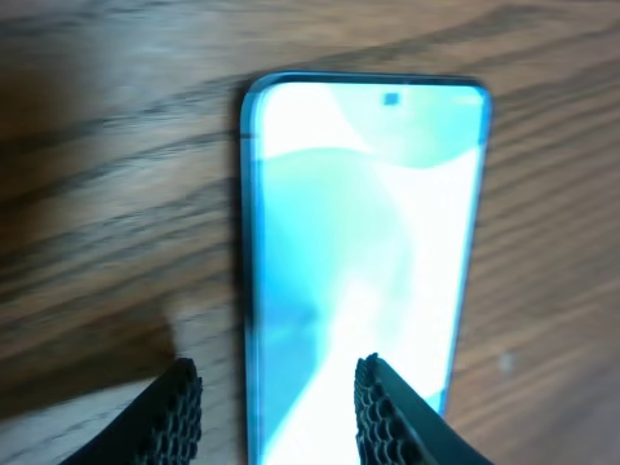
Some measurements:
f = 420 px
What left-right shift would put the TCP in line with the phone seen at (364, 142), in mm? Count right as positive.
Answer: 23
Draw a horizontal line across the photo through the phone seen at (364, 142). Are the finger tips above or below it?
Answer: below
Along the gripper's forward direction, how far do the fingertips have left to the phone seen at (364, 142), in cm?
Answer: 2.8
